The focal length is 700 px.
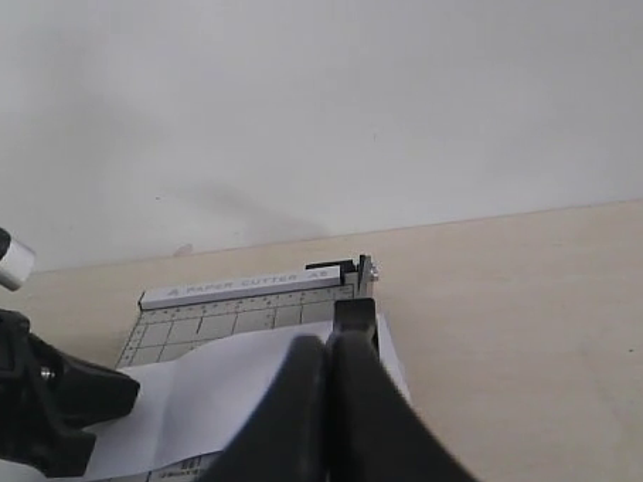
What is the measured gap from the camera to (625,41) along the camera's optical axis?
0.593 m

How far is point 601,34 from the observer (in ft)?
1.939

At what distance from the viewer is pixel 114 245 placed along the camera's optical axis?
0.734m

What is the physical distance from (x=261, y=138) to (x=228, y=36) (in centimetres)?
10.1

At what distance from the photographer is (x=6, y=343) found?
1.281 feet

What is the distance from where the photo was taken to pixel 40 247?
74.0cm

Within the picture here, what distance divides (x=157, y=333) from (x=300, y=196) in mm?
216

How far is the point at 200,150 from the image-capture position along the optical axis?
0.675 metres

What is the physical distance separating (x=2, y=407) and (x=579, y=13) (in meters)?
0.518

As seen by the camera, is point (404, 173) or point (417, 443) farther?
point (404, 173)

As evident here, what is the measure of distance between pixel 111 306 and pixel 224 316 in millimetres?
169

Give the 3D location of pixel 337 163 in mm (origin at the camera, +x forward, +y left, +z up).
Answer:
(671, -16, 75)

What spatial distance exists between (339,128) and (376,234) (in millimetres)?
116

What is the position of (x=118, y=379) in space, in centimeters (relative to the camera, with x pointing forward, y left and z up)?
(44.6, 12.6, -8.5)

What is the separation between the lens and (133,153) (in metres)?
0.681

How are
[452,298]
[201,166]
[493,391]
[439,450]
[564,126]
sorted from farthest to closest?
[201,166] > [564,126] > [452,298] > [493,391] > [439,450]

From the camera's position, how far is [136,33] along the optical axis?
620mm

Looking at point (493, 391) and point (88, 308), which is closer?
point (493, 391)

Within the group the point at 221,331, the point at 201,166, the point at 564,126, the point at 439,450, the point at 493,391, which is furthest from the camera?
the point at 201,166

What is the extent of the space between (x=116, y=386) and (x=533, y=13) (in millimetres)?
441

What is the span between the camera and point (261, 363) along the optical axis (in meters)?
0.482

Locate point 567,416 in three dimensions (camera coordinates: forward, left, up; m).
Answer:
(0.447, -0.153, -0.108)

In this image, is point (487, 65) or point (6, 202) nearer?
point (487, 65)
